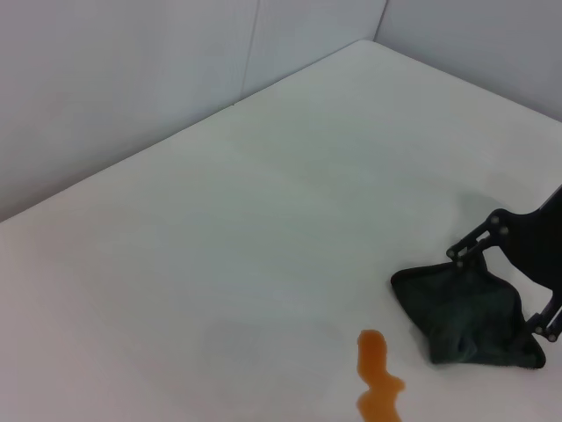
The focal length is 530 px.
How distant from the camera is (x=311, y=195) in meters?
0.536

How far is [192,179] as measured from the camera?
51.4 cm

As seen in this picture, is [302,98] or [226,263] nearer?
[226,263]

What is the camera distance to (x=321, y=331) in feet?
1.334

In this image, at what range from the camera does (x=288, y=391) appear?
361 mm

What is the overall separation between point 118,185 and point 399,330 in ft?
0.901

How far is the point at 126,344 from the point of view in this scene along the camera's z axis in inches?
14.29

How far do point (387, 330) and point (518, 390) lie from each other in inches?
4.09

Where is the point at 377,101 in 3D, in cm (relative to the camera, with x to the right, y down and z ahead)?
(14.0, -15.4, 73.5)

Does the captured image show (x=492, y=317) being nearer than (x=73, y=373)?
No

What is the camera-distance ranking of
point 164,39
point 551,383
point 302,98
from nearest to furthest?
point 551,383 → point 164,39 → point 302,98

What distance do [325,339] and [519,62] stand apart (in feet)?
2.069

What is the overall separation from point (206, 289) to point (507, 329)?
242 millimetres

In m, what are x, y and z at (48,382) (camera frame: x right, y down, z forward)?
(-0.139, 0.104, 0.331)

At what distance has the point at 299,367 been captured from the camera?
1.240ft

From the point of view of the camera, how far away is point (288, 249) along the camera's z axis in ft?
1.537

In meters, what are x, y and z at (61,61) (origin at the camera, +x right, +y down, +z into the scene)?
(-0.159, -0.114, 0.402)

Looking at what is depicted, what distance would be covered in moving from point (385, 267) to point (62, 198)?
28.5cm

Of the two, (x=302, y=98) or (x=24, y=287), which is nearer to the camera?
(x=24, y=287)

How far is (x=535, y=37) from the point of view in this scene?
795 millimetres

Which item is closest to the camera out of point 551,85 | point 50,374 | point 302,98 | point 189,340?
point 50,374

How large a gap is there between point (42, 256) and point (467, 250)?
35.4 centimetres

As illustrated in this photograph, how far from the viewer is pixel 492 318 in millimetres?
436
